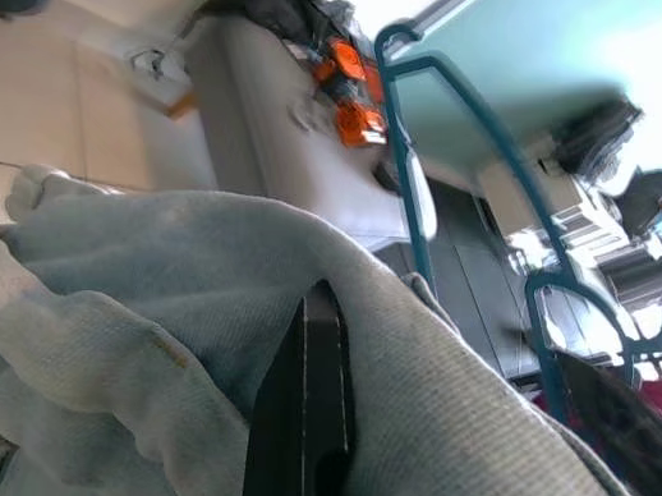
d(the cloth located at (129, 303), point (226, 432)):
4.2 cm
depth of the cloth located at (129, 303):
12.4 cm
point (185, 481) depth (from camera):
9.9 cm
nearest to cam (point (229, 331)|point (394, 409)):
Point (394, 409)
